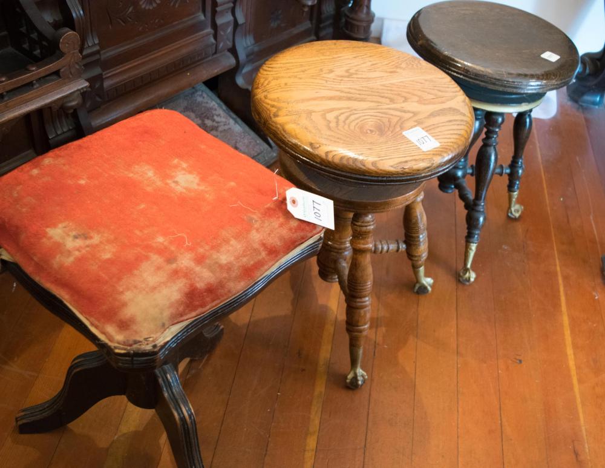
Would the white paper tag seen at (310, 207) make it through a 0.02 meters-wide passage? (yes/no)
no
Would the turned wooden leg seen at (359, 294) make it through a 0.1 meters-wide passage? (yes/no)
yes
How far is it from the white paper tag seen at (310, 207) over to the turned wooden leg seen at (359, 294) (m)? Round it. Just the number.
0.4
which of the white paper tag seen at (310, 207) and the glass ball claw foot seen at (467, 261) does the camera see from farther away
glass ball claw foot
